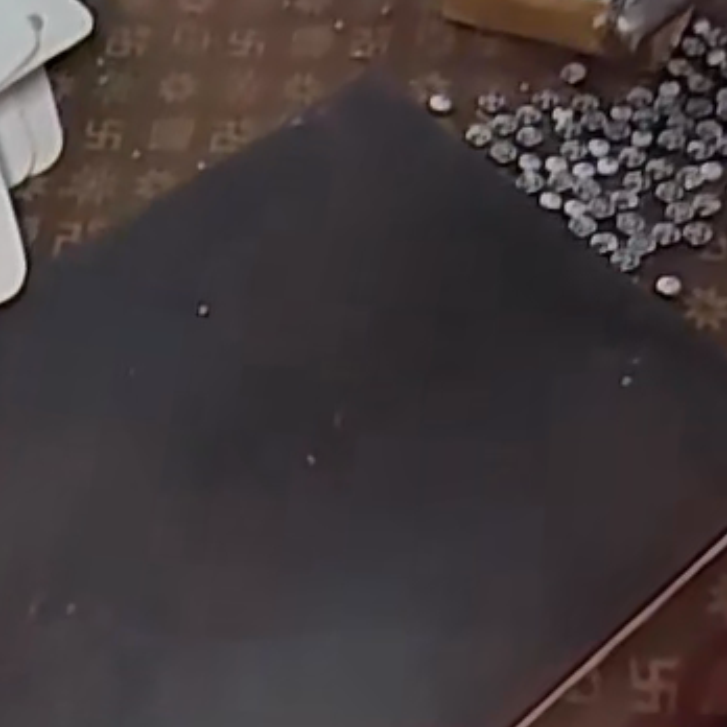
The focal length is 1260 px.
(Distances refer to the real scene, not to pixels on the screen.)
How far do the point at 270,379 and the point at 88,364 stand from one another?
7.8 centimetres

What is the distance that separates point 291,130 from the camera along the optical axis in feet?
2.037

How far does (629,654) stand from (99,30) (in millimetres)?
417

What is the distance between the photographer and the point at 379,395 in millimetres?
534

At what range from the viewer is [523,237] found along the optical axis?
22.75 inches

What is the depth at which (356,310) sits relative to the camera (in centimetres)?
55.9

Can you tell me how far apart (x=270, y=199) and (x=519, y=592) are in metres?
0.224

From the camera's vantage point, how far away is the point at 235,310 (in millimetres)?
559

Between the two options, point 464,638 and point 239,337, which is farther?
point 239,337

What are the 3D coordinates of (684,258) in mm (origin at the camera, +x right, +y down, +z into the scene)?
(146, -48, 566)

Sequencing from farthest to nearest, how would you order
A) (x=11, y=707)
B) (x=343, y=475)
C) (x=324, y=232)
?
(x=324, y=232) → (x=343, y=475) → (x=11, y=707)

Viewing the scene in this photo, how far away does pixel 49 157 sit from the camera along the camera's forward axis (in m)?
0.622

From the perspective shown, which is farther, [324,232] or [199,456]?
[324,232]

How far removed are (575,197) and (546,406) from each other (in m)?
0.115

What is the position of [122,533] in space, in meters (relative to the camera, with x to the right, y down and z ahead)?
(-0.095, 0.067, 0.505)

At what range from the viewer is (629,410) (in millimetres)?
525

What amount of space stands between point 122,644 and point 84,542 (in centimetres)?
4.5

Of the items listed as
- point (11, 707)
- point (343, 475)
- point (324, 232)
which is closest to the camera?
point (11, 707)

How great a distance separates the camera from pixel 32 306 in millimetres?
565

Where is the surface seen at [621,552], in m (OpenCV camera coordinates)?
(0.100, 0.073, 0.491)

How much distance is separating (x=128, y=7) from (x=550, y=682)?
42.3cm

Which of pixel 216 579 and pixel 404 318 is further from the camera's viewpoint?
pixel 404 318

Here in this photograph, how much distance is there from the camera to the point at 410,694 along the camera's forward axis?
471 mm
